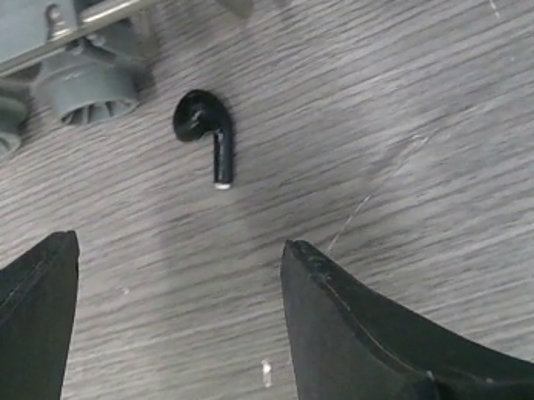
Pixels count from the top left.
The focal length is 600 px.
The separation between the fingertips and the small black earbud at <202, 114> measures 0.056 metres.
